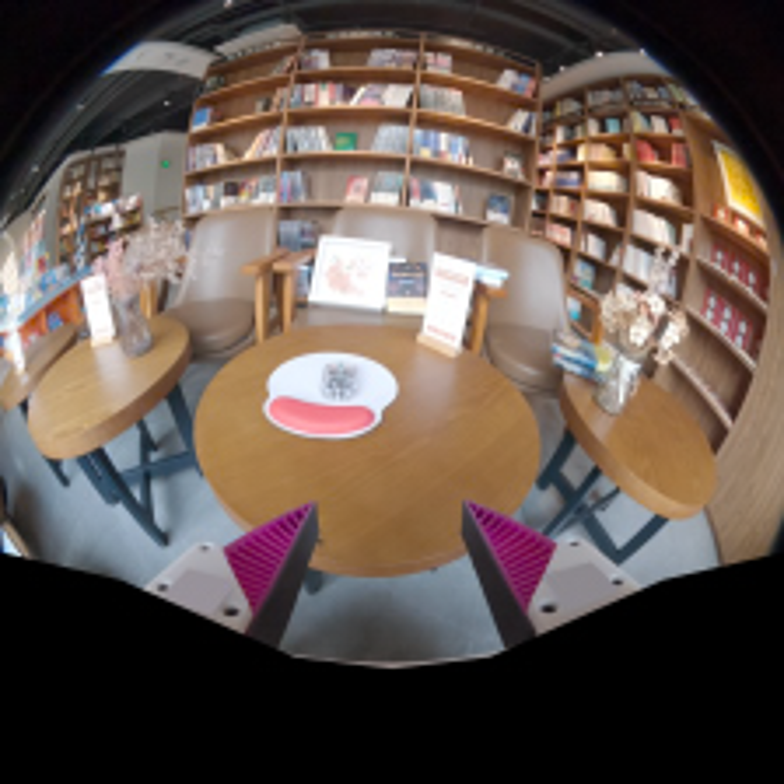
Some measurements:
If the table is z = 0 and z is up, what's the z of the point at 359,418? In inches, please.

0.6

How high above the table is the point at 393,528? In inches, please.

0.0

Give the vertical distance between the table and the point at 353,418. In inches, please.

0.6

